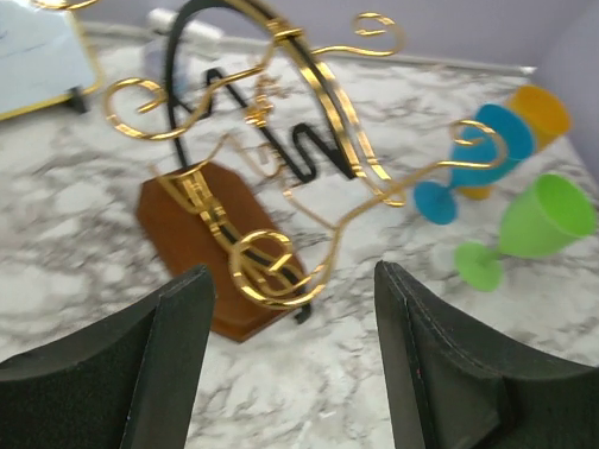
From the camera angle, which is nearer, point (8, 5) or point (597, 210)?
point (8, 5)

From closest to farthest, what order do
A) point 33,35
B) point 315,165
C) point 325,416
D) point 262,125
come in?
1. point 315,165
2. point 262,125
3. point 325,416
4. point 33,35

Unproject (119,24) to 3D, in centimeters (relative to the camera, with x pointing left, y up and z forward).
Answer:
(25.8, 28.8, 66.7)

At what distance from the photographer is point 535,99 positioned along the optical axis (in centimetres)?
61.7

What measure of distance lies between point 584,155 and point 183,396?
98.5 cm

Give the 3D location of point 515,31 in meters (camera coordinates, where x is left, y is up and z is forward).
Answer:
(-0.413, 0.370, 0.863)

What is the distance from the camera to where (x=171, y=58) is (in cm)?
44.4

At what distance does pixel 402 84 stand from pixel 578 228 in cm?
39.8

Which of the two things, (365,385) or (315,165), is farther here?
(365,385)

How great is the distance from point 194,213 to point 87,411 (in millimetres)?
473

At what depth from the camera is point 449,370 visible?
0.232ft

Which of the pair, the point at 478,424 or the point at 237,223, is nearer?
the point at 478,424

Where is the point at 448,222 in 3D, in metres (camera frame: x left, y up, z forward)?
(-0.215, 0.003, 0.664)

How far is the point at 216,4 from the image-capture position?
34.3cm

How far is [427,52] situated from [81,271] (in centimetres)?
70.5

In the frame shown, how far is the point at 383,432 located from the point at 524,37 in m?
0.789

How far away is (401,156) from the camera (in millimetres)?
706

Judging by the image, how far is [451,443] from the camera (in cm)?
7.0

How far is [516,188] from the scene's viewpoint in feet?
2.456

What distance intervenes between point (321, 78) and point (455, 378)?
263 mm

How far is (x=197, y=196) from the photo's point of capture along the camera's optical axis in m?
0.525

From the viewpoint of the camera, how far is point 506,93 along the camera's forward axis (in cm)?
88.2

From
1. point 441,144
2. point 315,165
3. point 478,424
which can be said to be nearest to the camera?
point 478,424
